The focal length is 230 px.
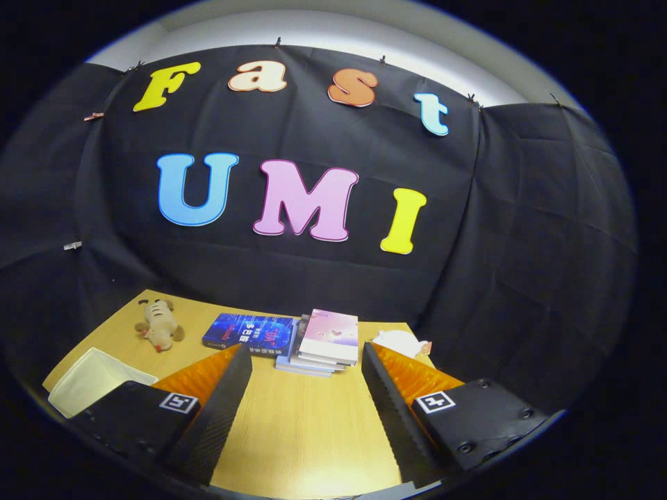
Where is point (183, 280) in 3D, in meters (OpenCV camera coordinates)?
(-0.634, 0.146, 0.813)

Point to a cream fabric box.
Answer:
(90, 389)

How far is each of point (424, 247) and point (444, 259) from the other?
152 millimetres

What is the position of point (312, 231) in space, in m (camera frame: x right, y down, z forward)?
(-0.078, -0.080, 0.849)

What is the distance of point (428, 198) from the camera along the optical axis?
914mm

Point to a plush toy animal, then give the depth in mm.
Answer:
[158, 324], 505 mm

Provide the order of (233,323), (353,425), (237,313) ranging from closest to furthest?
1. (353,425)
2. (233,323)
3. (237,313)

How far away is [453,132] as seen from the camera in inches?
33.13

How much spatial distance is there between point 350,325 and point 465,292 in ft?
2.207

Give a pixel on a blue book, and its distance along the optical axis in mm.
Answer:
(248,333), 594 mm

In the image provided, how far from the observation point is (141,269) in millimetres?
800

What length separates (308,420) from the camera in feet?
1.203

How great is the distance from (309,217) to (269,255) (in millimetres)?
221

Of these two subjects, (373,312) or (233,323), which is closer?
(233,323)

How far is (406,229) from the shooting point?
93.5 cm

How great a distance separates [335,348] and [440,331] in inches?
29.95

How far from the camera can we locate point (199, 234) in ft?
2.517

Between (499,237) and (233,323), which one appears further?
(499,237)

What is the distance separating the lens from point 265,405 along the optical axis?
0.391 meters

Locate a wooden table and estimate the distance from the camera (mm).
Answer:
[306,423], 354 mm

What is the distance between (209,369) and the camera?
9.6cm
